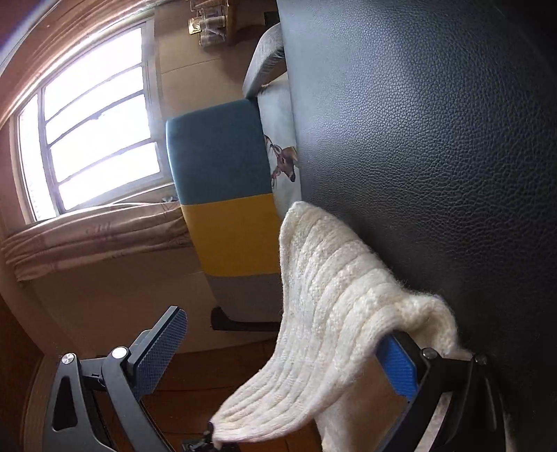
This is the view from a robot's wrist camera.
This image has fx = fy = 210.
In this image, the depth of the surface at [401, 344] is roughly 0.068 metres.
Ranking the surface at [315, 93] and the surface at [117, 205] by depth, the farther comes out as the surface at [117, 205].
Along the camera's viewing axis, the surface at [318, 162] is 0.189 metres out.
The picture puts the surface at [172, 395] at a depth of 1.220 metres.
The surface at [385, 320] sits 0.085 metres from the camera.
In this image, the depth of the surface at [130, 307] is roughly 1.276 metres.
